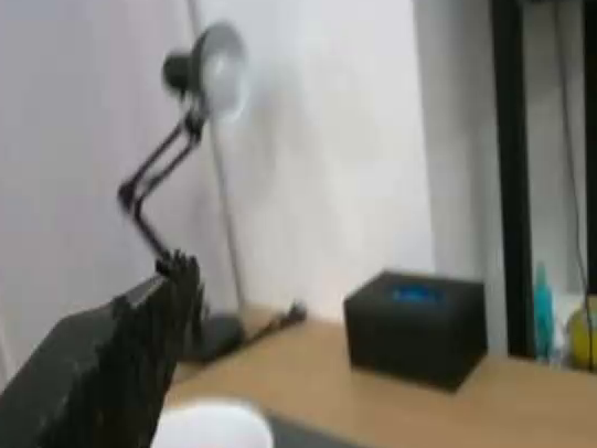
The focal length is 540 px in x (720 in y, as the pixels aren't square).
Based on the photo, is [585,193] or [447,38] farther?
[585,193]

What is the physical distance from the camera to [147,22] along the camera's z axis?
1.25 meters

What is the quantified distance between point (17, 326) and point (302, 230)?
60.1cm

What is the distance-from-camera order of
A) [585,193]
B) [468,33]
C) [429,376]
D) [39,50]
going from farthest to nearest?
[585,193] > [39,50] > [468,33] > [429,376]

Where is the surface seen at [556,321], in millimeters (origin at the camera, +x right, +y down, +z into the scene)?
(549, 155, 1080)

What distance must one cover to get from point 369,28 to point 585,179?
79.8 centimetres

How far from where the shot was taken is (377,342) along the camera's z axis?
856 millimetres

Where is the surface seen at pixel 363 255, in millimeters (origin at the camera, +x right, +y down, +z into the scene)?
(123, 45, 1016)

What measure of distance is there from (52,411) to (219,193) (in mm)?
1170

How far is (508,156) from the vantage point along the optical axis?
0.90 meters

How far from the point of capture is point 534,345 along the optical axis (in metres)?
0.98

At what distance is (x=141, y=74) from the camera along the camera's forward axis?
1.27 metres

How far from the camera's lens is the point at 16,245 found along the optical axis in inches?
45.99

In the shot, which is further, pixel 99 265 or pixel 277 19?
pixel 99 265

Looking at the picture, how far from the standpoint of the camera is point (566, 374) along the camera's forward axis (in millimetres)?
740

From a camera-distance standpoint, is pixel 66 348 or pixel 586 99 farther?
pixel 586 99

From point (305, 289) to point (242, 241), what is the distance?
197 millimetres

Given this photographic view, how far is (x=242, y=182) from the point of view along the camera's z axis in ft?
4.03

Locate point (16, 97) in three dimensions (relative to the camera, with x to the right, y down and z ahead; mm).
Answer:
(-541, -180, 1145)

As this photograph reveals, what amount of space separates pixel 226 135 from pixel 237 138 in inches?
1.50

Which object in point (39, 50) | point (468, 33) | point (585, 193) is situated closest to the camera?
point (468, 33)

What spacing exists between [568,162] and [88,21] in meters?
1.14

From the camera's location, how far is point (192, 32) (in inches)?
46.94
